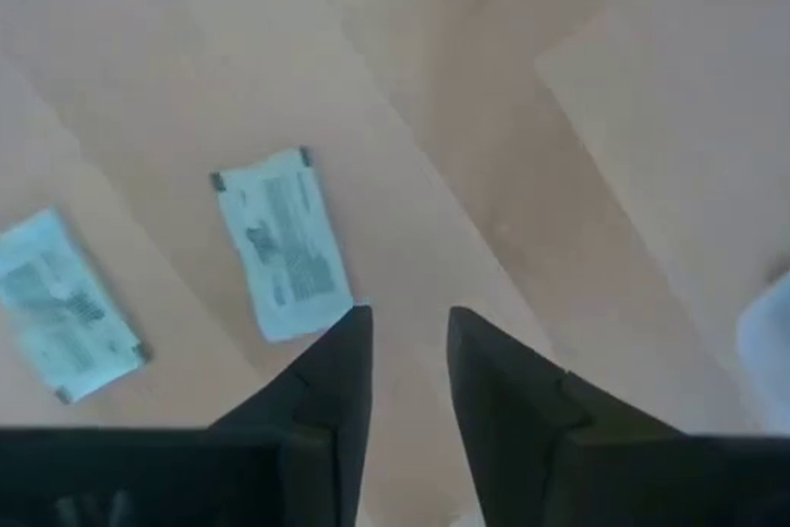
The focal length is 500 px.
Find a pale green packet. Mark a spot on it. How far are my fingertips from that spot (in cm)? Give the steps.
Where the fingertips would meet: pixel (415, 339), depth ≈ 10.9 cm
Pale green packet: pixel (80, 344), depth ≈ 16.8 cm
Forward = object depth - fingertip depth = 16.8 - 10.9 = 5.9 cm
Right of the fingertips ≈ -10.9 cm
Down from the fingertips ≈ 1.2 cm
Total distance = √(forward² + right² + down²) = √(5.9² + (-10.9)² + 1.2²) = 12.5 cm
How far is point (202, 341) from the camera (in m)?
0.171
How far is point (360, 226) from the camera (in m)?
0.171
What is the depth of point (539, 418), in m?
0.061
